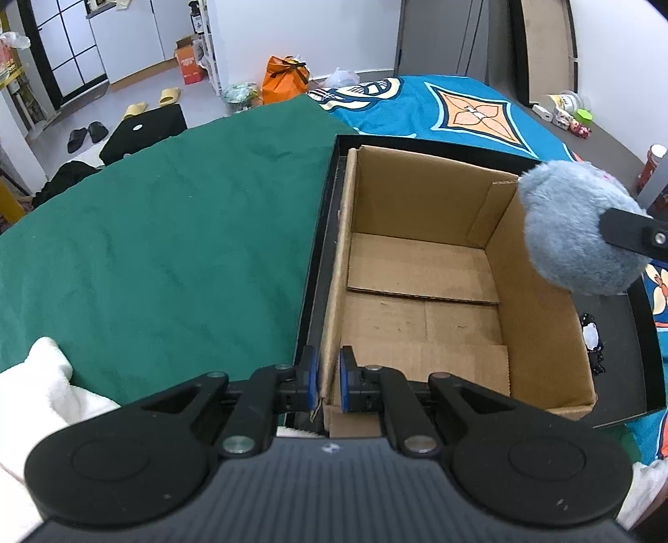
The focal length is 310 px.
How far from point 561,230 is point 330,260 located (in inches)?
7.91

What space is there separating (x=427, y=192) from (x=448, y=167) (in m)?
0.030

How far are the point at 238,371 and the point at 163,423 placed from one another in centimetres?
19.1

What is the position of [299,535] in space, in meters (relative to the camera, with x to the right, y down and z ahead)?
(-0.004, 0.040, 0.036)

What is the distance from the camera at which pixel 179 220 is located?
33.7 centimetres

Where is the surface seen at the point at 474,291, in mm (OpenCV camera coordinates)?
(129, 11, 255)

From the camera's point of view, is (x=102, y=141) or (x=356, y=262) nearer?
(x=356, y=262)

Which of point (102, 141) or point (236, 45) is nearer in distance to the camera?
point (236, 45)

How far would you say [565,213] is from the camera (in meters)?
0.134

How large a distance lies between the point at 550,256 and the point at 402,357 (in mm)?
127

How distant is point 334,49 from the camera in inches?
47.95

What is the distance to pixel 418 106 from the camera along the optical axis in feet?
1.481

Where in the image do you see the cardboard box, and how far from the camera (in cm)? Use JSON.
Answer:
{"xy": [421, 267], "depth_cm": 27.2}

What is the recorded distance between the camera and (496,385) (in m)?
0.206

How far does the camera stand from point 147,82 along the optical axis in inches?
65.31

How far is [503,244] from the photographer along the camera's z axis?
0.249 m

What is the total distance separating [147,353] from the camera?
25.1 centimetres

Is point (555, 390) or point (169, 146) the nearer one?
point (555, 390)
